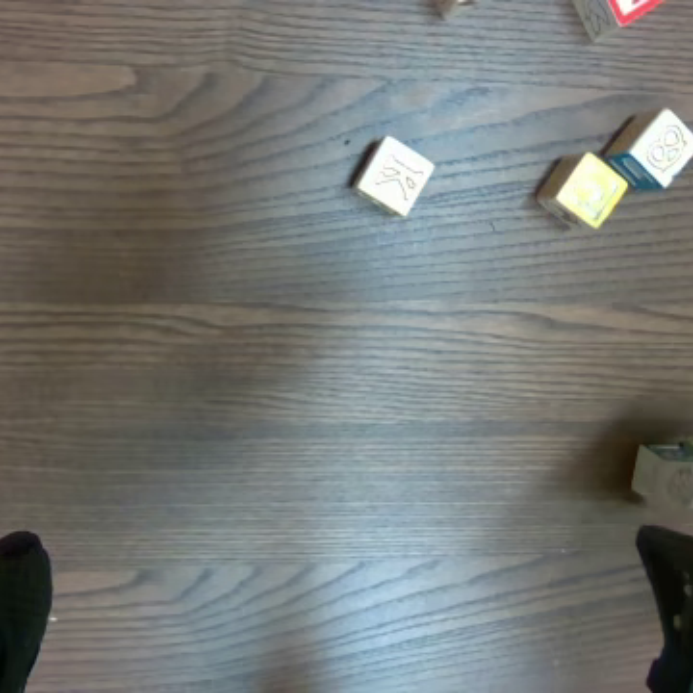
To hold on to the blue-lettered cream block at (x=655, y=147) for as long as possible while panning, which way should the camera go, right or left?
1: right 2: left
1
Splitting the image down the middle and listing items per half, on which half's list, left or right, does the blue-lettered cream block at (x=655, y=147) appear?
1: left 2: right
2
Suppose a detector swapped the horizontal pixel positions of the yellow wooden cube at (x=582, y=191) and the pale cream wooden cube at (x=393, y=179), with x growing rightward. Would the x-value it gives the pale cream wooden cube at (x=393, y=179) be too small or too large?
1: too small 2: too large
2
To drag the pale cream wooden cube at (x=393, y=179) away from the yellow wooden cube at (x=582, y=191), should I pull it leftward in the picture?
1: yes 2: no
1
